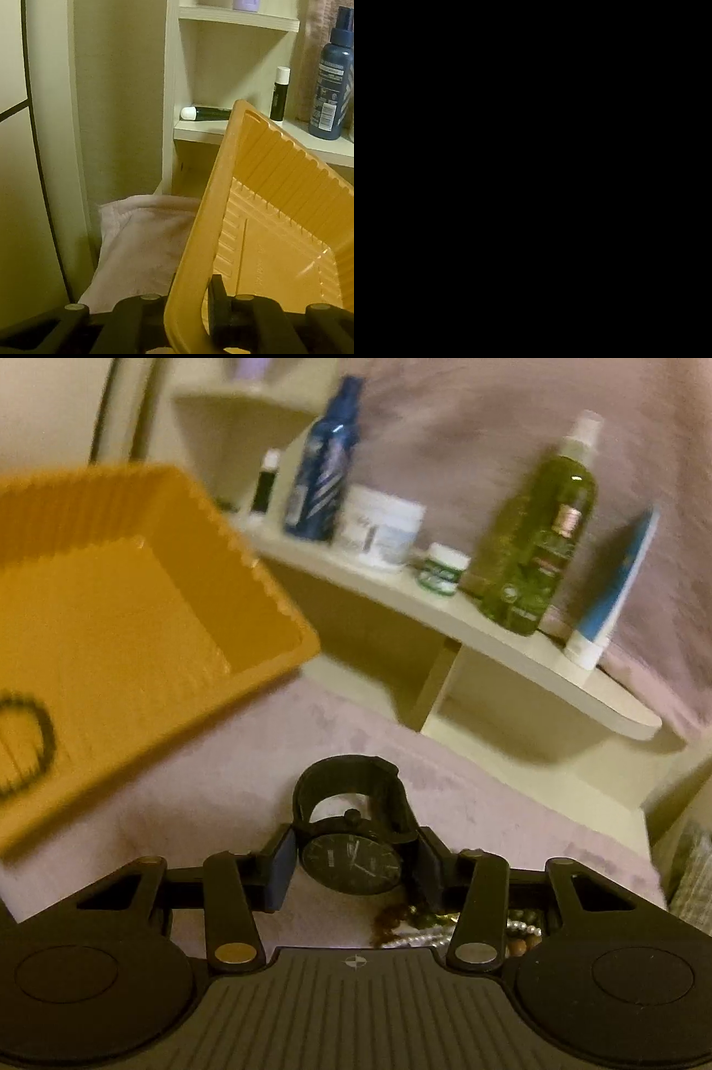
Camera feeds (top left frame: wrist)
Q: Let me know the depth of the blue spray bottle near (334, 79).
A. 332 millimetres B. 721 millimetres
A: A
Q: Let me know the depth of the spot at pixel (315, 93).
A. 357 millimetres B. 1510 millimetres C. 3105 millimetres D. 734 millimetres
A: A
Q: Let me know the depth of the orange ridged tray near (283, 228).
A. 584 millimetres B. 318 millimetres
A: B
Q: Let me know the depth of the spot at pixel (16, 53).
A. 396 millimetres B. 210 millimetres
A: A
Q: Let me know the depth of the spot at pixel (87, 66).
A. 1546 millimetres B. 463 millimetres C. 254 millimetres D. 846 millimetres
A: B
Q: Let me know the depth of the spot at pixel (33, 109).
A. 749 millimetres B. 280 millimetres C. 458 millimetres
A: C
